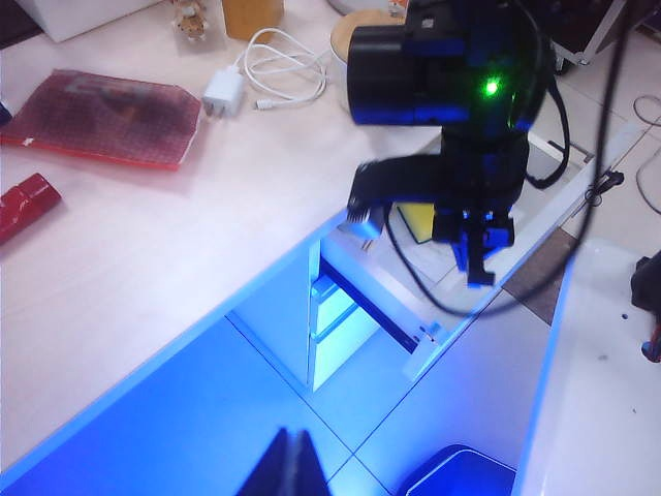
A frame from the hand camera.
* **camera depth of point (186, 51):** 59.8 centimetres
* **point (459, 350) distance to camera:** 127.2 centimetres
* **lens-to-point (433, 253) distance:** 65.5 centimetres
* **more distant: point (75, 391) or point (579, 351):** point (579, 351)
* **nearer the camera, point (266, 165) or point (637, 72):** point (266, 165)
* **d(point (433, 253), point (579, 351)):** 25.1 centimetres
* **direct distance point (75, 391)–point (266, 165):** 27.9 centimetres
* **Euclidean point (186, 51)–point (459, 350):** 100.0 centimetres
